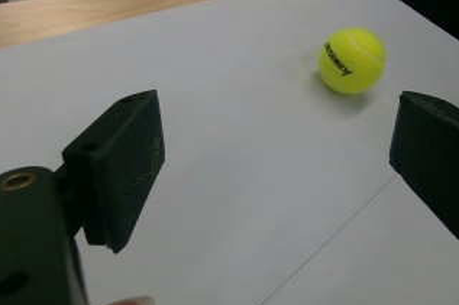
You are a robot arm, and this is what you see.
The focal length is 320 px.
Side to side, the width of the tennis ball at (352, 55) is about 64 millimetres.
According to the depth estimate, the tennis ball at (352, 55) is 295 millimetres from the camera.
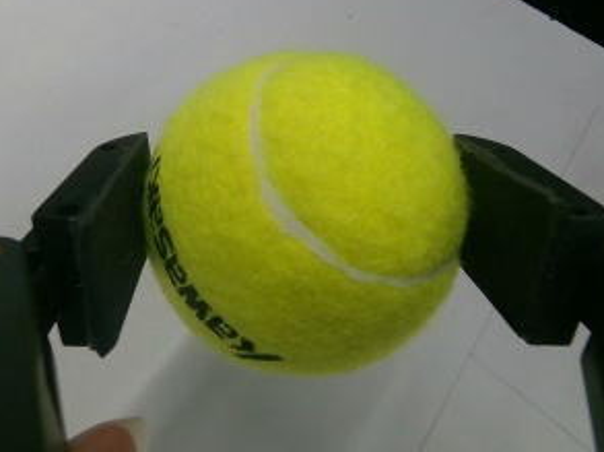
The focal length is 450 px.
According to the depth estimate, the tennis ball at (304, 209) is 77 millimetres from the camera.
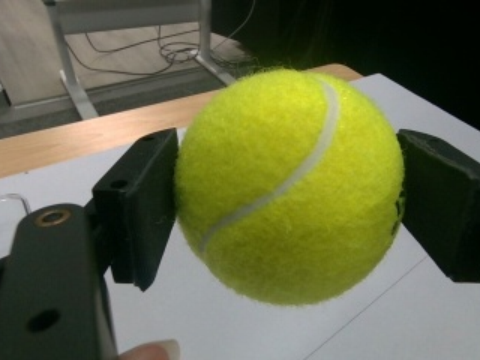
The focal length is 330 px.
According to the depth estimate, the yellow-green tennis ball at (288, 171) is 79 millimetres from the camera.
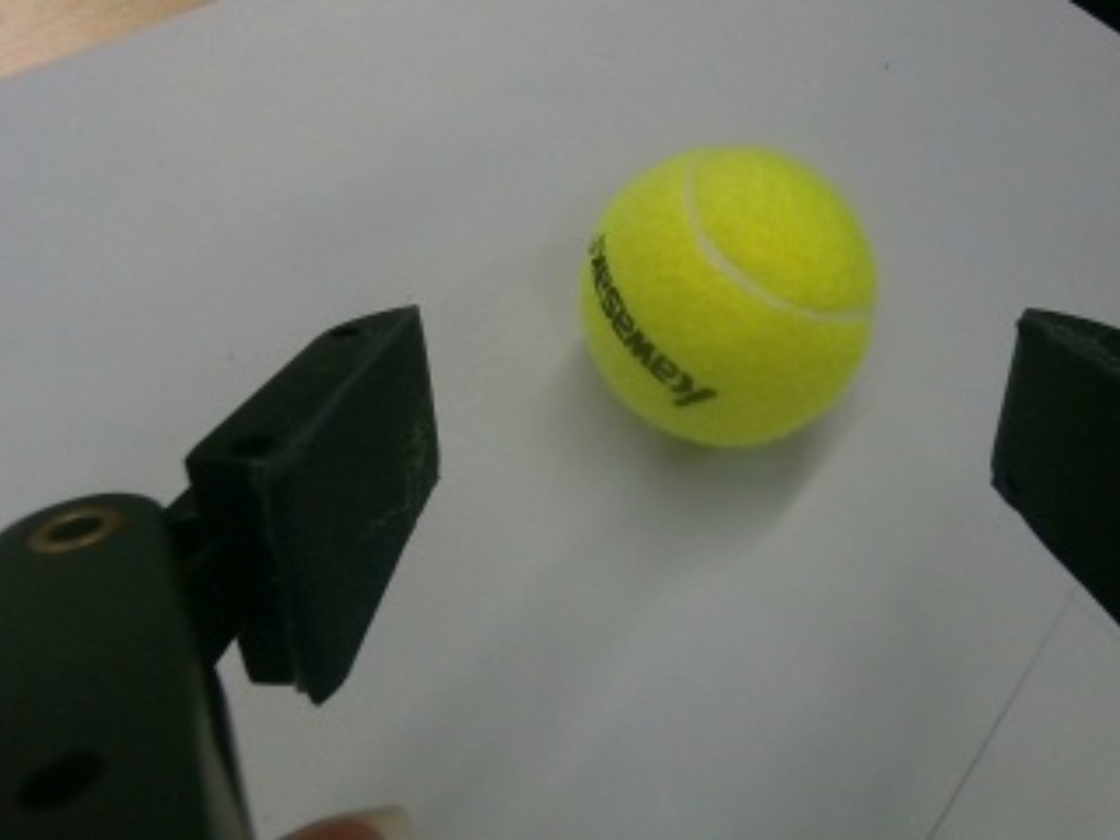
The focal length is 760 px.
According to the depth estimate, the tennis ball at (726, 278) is 145 millimetres from the camera.
